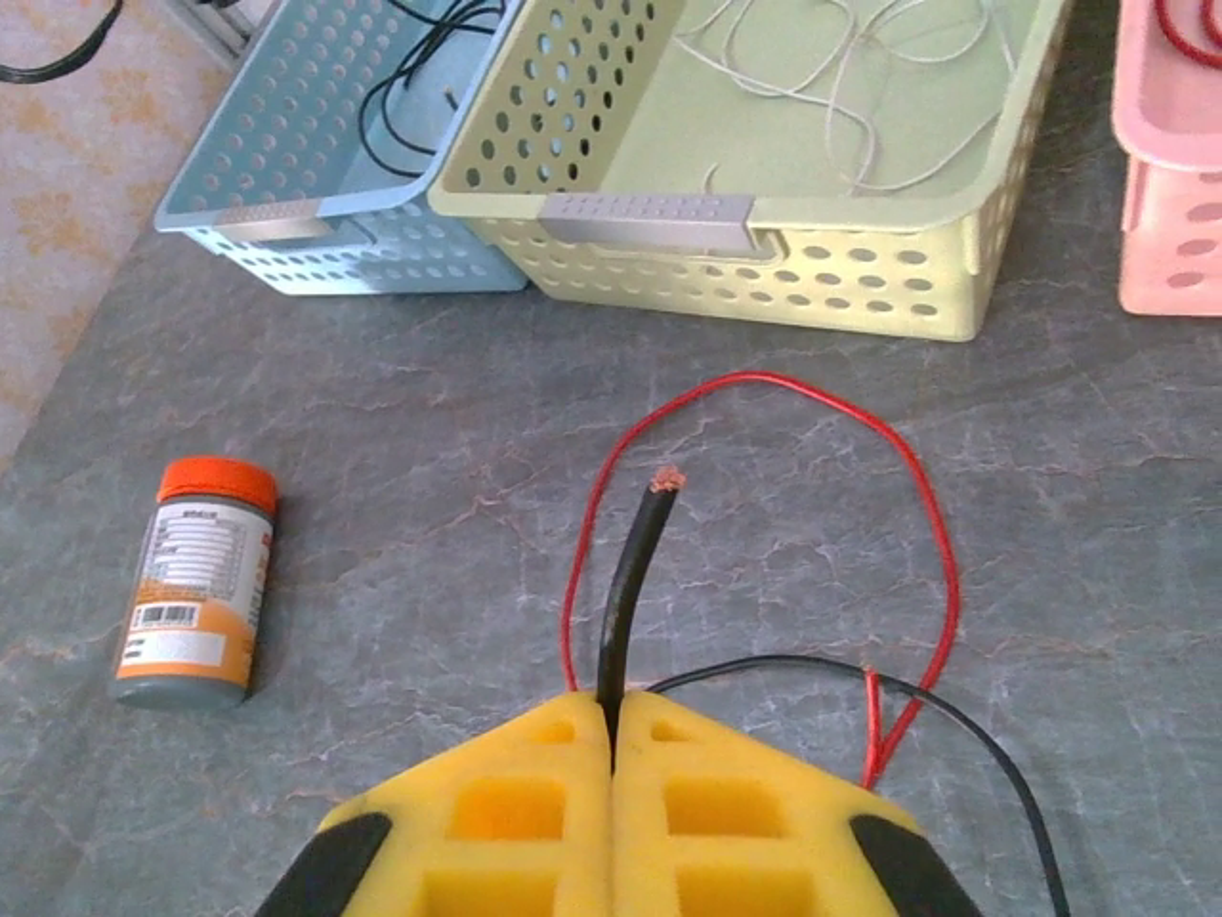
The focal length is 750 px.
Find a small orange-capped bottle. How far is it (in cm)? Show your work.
Pixel: (184, 654)
Edge pixels: (174, 708), (229, 458)
Size in pixels = √((229 − 174)² + (708 − 458)²) = 256 px
Real size ≈ 11.3 cm
Distance = focal length × real size ÷ size in pixels = 750 × 11.3 ÷ 256 = 33.1 cm
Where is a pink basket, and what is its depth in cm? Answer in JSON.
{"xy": [1169, 96], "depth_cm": 26.0}
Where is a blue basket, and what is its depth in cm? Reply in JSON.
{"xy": [273, 182], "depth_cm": 44.9}
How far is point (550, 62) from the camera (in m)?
0.333
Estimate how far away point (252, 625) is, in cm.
33.7
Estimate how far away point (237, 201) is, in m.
0.431
